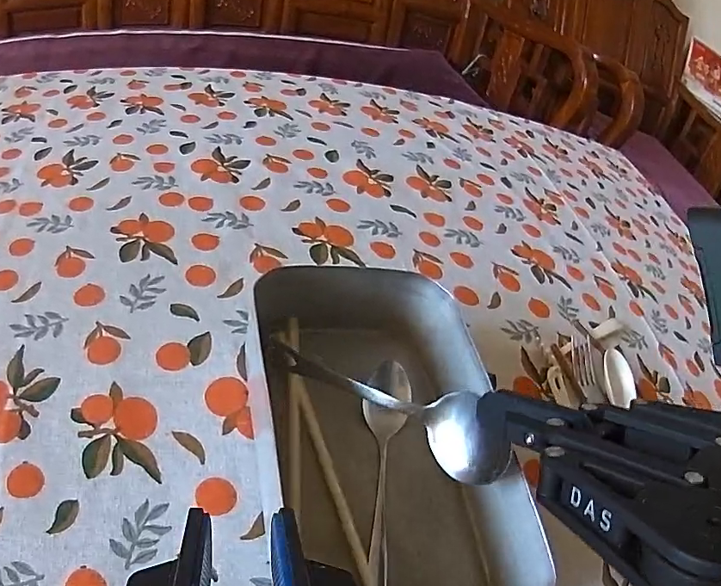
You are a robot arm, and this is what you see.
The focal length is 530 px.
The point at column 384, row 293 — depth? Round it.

approx. 33 cm

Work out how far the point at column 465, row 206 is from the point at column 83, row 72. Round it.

approx. 50 cm

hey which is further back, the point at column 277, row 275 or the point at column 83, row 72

the point at column 83, row 72

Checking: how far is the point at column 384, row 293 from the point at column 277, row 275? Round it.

approx. 7 cm

